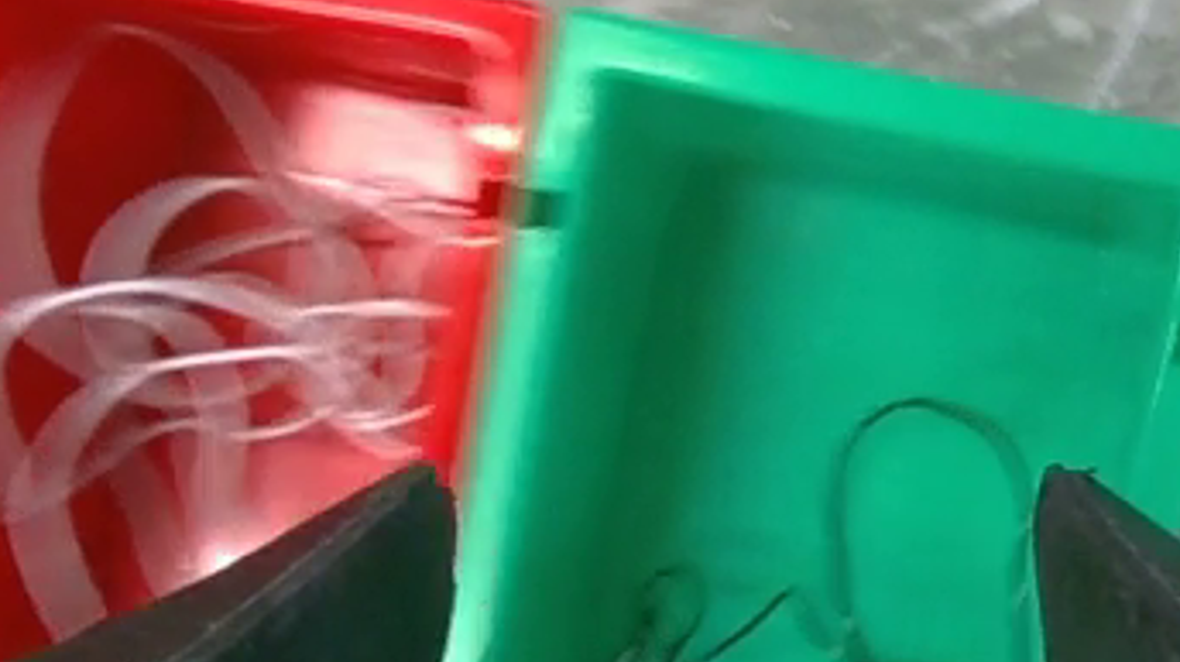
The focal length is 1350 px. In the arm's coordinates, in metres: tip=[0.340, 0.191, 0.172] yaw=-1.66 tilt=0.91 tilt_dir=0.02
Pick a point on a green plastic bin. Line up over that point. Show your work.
Green plastic bin: pixel (776, 252)
Spot straight below the gripper: (865, 434)
Error right in the image ≈ -0.020 m
Error up in the image ≈ 0.040 m
Image right, in the arm's axes = (cos(yaw), sin(yaw)) = (cos(-1.66), sin(-1.66)) = (-0.089, -0.996)
Image up, in the arm's axes = (-sin(yaw), cos(yaw)) = (0.996, -0.089)
Move = error right × image right + error up × image up = -0.020 × (-0.089, -0.996) + 0.040 × (0.996, -0.089) = (0.042, 0.016) m
Target = tip + move = (0.340, 0.191) + (0.042, 0.016) = (0.382, 0.207) m
Distance to move = √(0.042² + 0.016²) = 0.045 m
Lined up before the move (within 0.02 m)? 0.045 ≥ 0.02, so no
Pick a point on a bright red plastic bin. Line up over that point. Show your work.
Bright red plastic bin: pixel (279, 138)
Spot straight below the gripper: (865, 434)
Error right in the image ≈ -0.136 m
Error up in the image ≈ 0.067 m
Image right, in the arm's axes = (cos(yaw), sin(yaw)) = (cos(-1.66), sin(-1.66)) = (-0.089, -0.996)
Image up, in the arm's axes = (-sin(yaw), cos(yaw)) = (0.996, -0.089)
Move = error right × image right + error up × image up = -0.136 × (-0.089, -0.996) + 0.067 × (0.996, -0.089) = (0.079, 0.129) m
Target = tip + move = (0.340, 0.191) + (0.079, 0.129) = (0.419, 0.320) m
Distance to move = √(0.079² + 0.129²) = 0.151 m
Lined up before the move (within 0.02 m)? 0.151 ≥ 0.02, so no
